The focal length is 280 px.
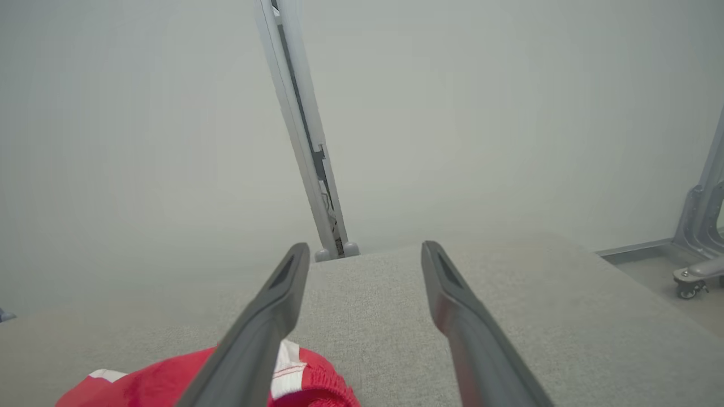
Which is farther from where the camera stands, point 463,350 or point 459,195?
point 459,195

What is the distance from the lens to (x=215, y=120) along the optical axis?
1.929 feet

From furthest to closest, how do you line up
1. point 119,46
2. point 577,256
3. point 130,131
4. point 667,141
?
point 667,141 > point 130,131 > point 119,46 > point 577,256

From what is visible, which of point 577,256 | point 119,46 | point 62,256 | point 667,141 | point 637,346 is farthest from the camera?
point 62,256

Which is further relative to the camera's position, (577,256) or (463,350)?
(577,256)

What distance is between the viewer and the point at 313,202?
68.3 centimetres

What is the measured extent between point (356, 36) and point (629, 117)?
63.8 centimetres

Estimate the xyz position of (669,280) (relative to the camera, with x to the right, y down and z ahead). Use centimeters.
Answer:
(82.1, 14.2, 70.0)

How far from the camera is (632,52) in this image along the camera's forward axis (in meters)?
0.552

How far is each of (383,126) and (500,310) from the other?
462 mm

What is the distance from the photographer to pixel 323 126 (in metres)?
0.612

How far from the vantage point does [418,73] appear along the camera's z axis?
56.9 cm

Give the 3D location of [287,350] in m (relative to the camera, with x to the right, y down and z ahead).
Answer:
(-0.054, 0.092, 0.206)

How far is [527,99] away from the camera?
23.42 inches

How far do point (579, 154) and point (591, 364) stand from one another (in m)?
0.617

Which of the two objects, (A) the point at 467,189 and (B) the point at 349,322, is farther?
(A) the point at 467,189

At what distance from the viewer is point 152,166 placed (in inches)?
24.29

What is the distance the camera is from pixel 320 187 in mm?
680

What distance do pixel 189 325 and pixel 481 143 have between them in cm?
64.7

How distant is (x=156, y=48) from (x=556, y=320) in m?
0.772

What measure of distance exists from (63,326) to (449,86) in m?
0.794

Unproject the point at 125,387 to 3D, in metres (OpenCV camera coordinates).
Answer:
(-0.185, 0.127, 0.212)

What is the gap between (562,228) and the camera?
2.412 ft
